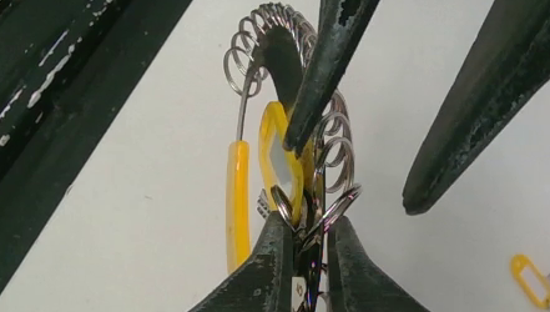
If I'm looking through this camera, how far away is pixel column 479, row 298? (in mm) About 391 mm from the camera.
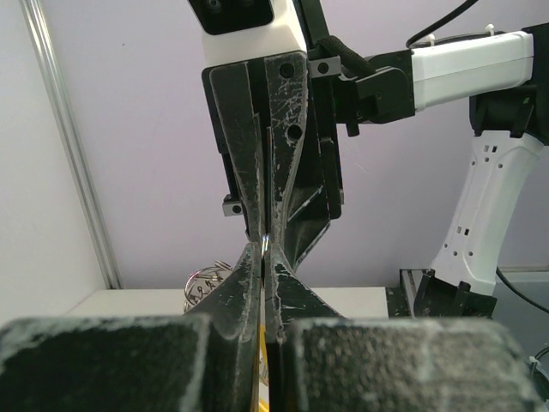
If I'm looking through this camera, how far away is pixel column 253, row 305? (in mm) About 86 mm from the camera.
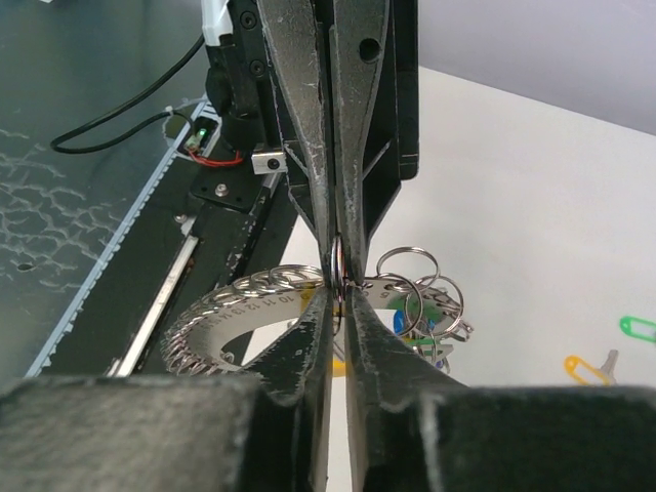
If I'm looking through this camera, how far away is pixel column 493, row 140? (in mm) About 594 mm from the camera.
